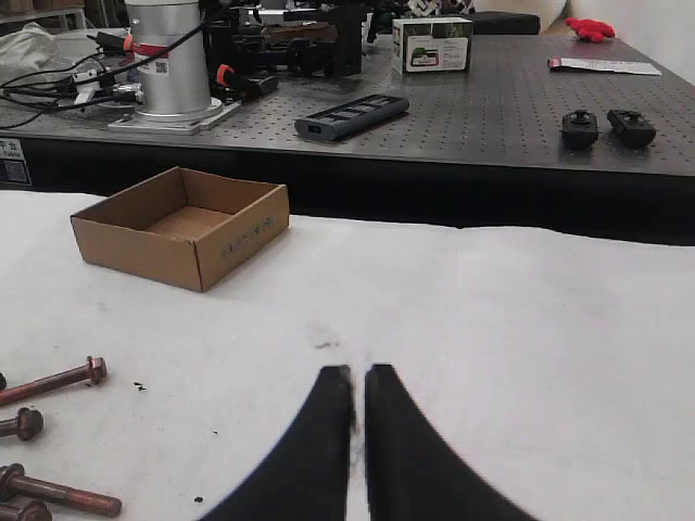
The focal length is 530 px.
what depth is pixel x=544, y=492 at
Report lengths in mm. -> 243 millimetres
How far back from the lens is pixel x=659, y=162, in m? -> 0.521 metres
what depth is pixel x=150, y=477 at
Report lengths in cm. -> 25.4 centimetres
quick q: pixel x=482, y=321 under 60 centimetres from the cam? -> Yes
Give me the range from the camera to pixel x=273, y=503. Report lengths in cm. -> 6.7 centimetres
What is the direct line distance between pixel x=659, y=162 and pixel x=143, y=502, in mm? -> 518 millimetres
